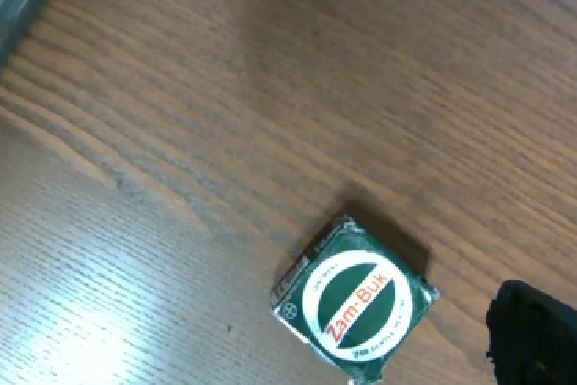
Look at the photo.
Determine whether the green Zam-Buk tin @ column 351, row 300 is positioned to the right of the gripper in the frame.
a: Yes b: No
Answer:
a
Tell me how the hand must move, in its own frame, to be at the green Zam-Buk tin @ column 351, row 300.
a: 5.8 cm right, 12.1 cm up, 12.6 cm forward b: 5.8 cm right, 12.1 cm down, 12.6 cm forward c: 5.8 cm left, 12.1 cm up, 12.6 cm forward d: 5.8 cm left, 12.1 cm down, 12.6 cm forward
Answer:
b
